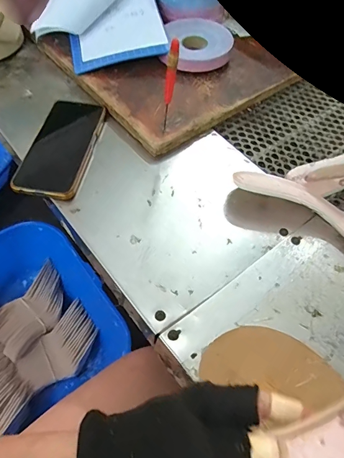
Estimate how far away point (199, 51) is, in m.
0.535
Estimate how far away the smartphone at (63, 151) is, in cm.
46.9
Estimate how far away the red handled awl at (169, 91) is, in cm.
42.3
